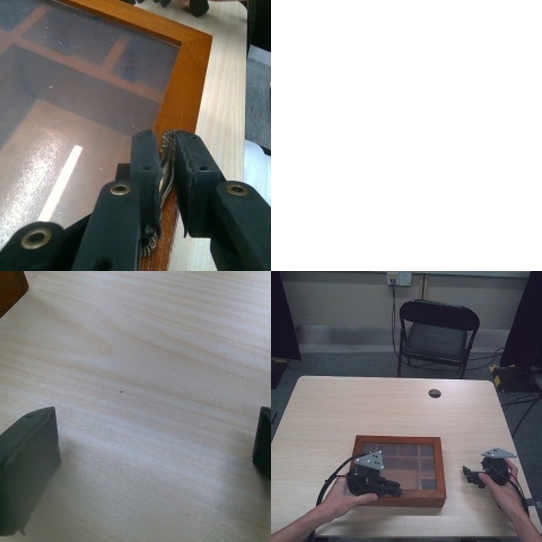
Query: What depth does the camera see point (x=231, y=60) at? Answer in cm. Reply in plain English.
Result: Approximately 30.7 cm.
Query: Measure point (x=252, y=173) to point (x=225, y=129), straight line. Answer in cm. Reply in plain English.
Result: Around 9.0 cm.
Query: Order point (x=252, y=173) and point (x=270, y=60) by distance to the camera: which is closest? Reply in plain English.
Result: Point (x=252, y=173) sits closer.
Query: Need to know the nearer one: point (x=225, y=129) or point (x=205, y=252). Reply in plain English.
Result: Looks like point (x=205, y=252).
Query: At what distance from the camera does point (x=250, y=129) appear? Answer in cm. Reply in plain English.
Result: The depth is 125.0 cm.
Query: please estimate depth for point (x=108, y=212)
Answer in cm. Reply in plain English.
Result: About 6.4 cm.
